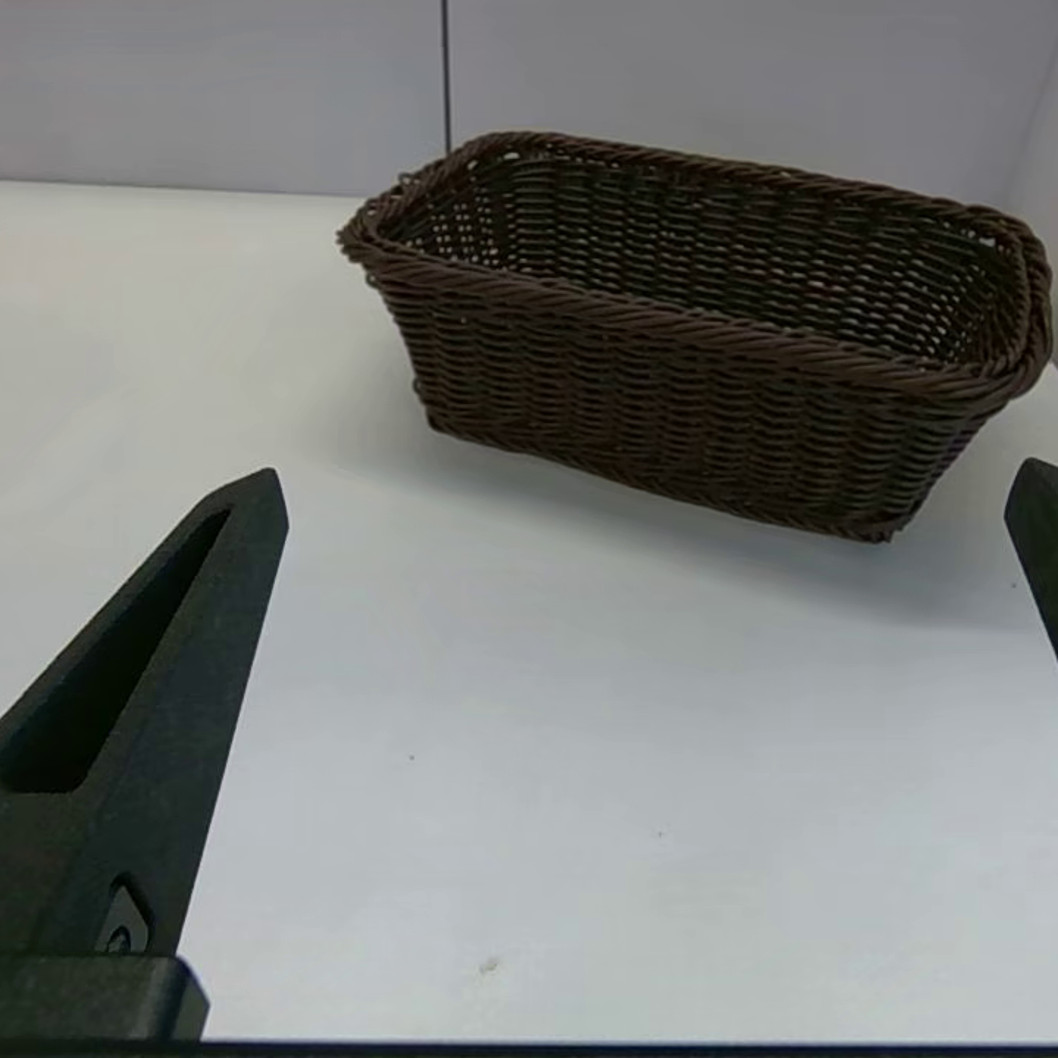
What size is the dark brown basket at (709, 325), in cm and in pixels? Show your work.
Real span ≈ 26.3 cm
Edges: (351, 262), (1026, 393)
Span in pixels = sqrt((1026 - 351)^2 + (393 - 262)^2) = 688 px
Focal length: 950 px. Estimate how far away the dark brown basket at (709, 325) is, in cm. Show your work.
Distance = focal length * real span / span in pixels = 950 * 26.3 / 688 = 36.3 cm
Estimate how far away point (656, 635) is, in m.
0.363
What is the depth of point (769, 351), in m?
0.339
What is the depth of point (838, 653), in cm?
35.8
